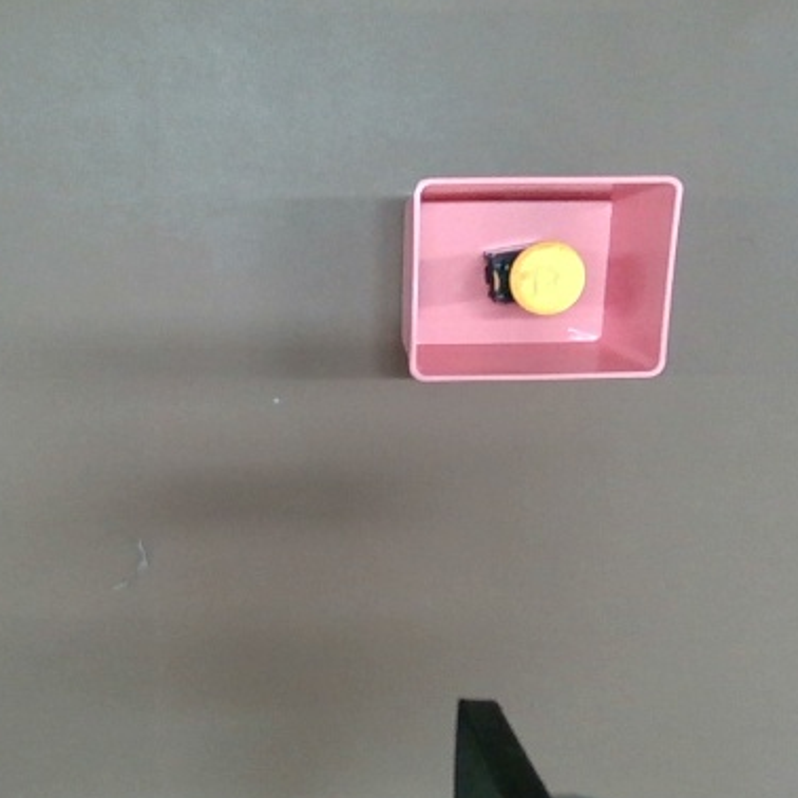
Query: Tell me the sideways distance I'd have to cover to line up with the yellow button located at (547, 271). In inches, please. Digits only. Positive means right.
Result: 6.1
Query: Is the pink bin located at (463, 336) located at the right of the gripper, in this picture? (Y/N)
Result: Y
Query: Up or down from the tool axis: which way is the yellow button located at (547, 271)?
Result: up
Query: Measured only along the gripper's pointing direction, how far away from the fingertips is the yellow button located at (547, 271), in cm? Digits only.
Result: 27.7
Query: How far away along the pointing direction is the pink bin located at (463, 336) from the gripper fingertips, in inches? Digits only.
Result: 14.4
